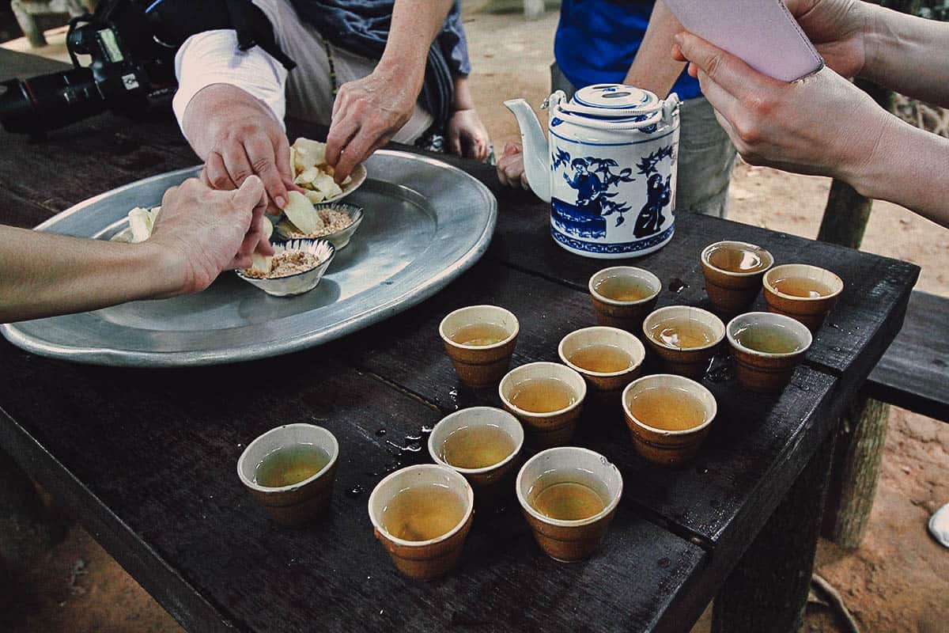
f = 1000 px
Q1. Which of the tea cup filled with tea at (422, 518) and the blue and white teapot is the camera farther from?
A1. That's the blue and white teapot.

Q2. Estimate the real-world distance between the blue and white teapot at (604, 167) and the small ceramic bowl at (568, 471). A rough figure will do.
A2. Around 30 centimetres, point to point.

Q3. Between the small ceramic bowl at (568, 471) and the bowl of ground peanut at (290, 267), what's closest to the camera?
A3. The small ceramic bowl is nearer.

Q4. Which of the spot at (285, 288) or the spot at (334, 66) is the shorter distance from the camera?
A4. Closer: the spot at (285, 288)

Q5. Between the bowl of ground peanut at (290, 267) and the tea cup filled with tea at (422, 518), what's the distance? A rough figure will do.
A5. Somewhere around 33 centimetres.

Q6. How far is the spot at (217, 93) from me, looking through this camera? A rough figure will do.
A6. The depth is 105 centimetres.

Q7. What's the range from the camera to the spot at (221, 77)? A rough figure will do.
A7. Approximately 108 centimetres.

